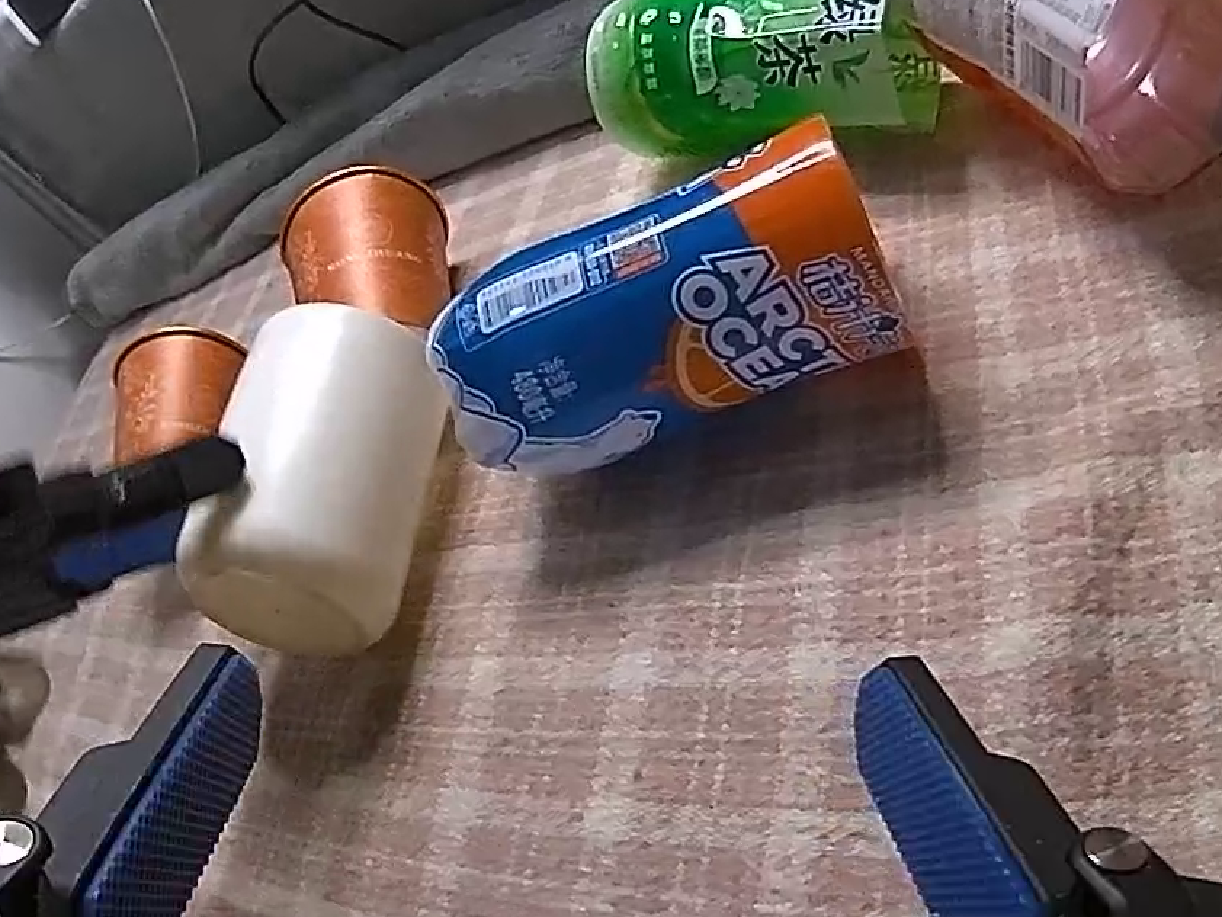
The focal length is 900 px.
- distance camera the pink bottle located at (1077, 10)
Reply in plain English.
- The depth is 16.9 centimeters.
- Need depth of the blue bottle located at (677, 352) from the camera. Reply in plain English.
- I'd estimate 21.8 centimeters.
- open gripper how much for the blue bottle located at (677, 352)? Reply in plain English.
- It measures about 5.5 centimeters.
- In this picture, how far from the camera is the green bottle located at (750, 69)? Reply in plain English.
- Its depth is about 26.7 centimeters.
